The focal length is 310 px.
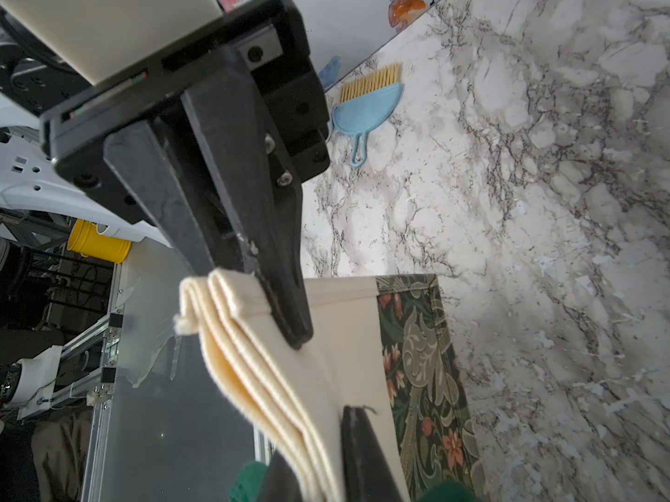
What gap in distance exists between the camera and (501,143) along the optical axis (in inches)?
14.70

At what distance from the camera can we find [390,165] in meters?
0.448

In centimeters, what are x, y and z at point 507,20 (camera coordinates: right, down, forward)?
(22.1, -27.8, 41.7)

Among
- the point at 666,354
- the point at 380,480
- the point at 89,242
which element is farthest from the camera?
the point at 89,242

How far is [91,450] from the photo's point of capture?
63.1cm

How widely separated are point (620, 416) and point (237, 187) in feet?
1.102

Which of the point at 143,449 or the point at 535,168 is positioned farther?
the point at 143,449

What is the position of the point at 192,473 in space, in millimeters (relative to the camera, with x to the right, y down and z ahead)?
(-222, 322, 466)

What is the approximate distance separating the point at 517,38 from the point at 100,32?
469mm

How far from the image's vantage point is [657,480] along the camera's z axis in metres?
0.238

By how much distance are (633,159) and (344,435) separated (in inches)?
14.69

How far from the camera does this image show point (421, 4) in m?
0.554

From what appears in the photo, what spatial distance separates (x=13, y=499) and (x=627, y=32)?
124.9 cm

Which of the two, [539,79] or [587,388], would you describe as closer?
[587,388]

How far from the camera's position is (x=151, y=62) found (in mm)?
100

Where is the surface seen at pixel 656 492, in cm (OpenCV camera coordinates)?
(23.2, 16.4, 23.7)

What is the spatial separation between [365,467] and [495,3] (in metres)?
0.551

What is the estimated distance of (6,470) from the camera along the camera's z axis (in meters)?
0.642

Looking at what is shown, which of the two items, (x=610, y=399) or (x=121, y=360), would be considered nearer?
(x=610, y=399)

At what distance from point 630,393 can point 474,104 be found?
32.0 centimetres

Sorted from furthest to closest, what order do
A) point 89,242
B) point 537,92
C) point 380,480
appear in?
point 89,242, point 537,92, point 380,480

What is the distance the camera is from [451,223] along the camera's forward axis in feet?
1.235

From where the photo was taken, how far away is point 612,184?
0.307 metres
